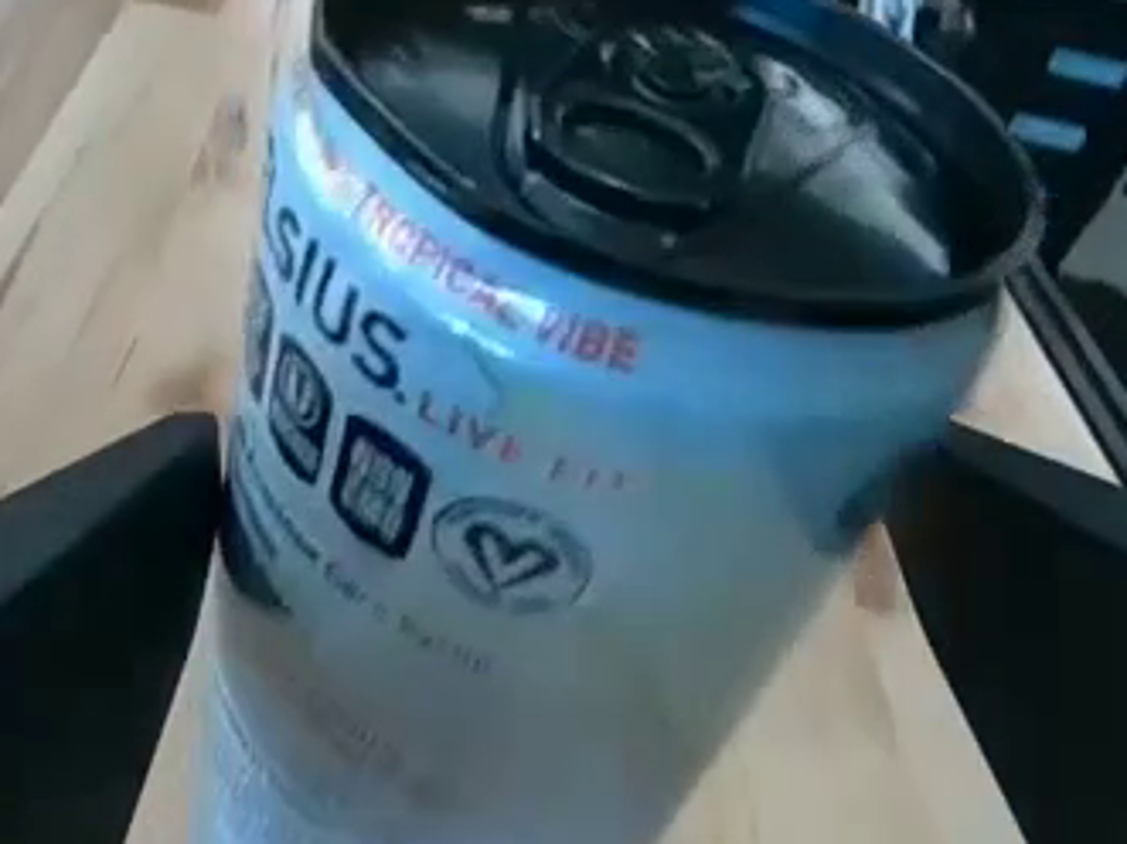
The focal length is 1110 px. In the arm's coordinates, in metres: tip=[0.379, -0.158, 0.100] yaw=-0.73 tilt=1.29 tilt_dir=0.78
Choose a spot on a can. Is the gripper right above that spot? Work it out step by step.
Can: pixel (652, 219)
Going straight down, the gripper lands at: (569, 468)
Offset right in the picture: about -0.007 m (measured parallel to the ground, though from here the point appears right of the landing spot)
Offset up in the picture: about -0.017 m (measured parallel to the ground, though from here the point appears above the landing spot)
Picture right, in the arm's axes = (cos(yaw), sin(yaw)) = (cos(-0.73), sin(-0.73)) = (0.745, -0.667)
Picture up, in the arm's axes = (-sin(yaw), cos(yaw)) = (0.667, 0.745)
Move = offset right * picture right + offset up * picture up = -0.007 * (0.745, -0.667) + (-0.017) * (0.667, 0.745) = (-0.017, -0.008) m
Goal = tip + move = (0.379, -0.158) + (-0.017, -0.008) = (0.362, -0.166) m
Distance to move = sqrt((-0.017)^2 + (-0.008)^2) = 0.019 m
Lined up (within 0.02 m)? 0.019 < 0.02, so yes
